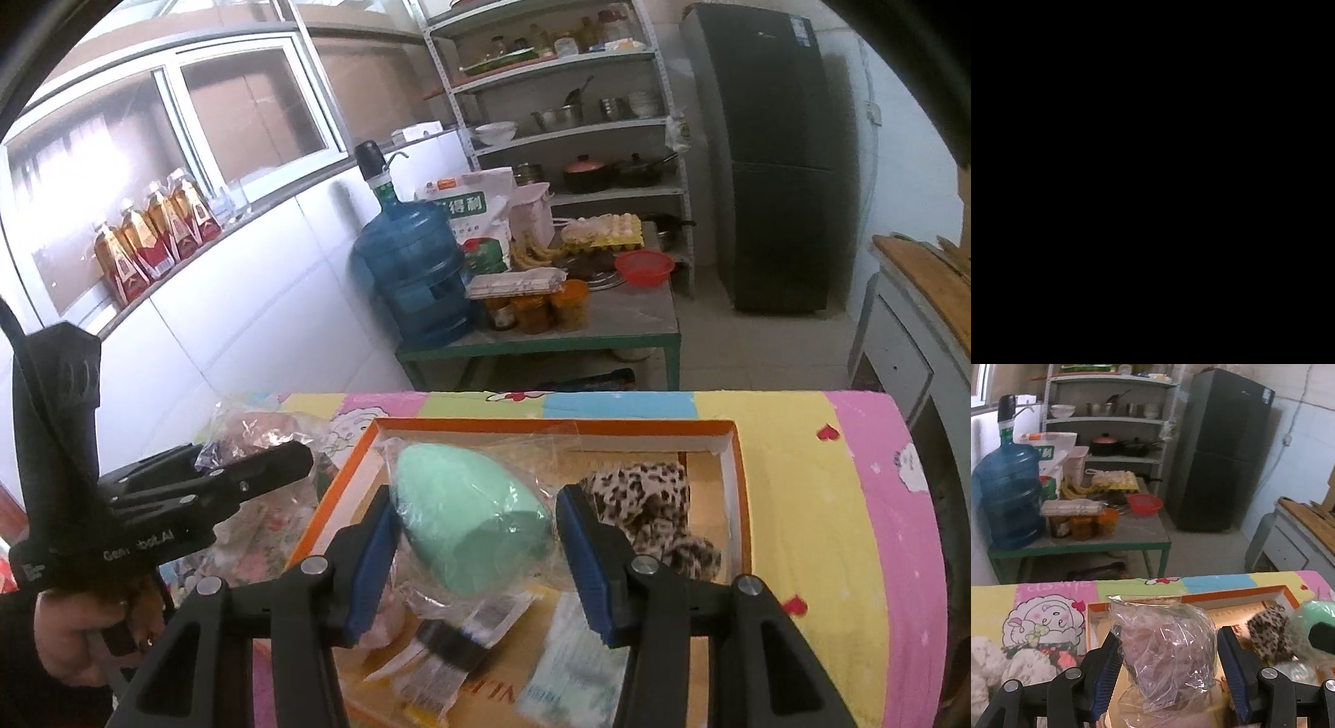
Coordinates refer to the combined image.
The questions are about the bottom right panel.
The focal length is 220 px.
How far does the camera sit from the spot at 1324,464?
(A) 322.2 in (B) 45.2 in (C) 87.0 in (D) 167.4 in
B

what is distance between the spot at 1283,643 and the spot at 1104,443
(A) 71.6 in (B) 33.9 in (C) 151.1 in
A

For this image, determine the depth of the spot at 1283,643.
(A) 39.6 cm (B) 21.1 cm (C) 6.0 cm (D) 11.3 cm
B

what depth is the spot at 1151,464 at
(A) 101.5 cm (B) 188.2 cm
B

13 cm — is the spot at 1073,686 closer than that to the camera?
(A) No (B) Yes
B

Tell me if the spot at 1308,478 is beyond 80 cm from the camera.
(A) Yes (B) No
A

